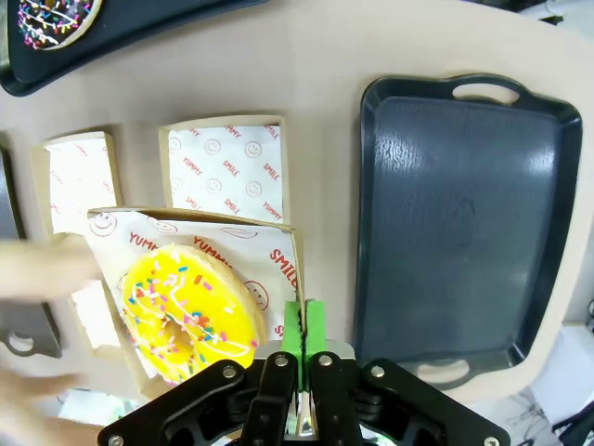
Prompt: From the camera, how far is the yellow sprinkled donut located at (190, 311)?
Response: about 14.4 cm

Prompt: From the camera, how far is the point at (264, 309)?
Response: about 15.1 cm

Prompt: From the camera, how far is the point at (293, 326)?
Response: about 12.4 cm

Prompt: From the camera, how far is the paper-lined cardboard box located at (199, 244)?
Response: about 14.1 cm

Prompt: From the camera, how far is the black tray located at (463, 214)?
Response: about 36.1 cm

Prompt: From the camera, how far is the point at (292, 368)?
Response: about 10.2 cm

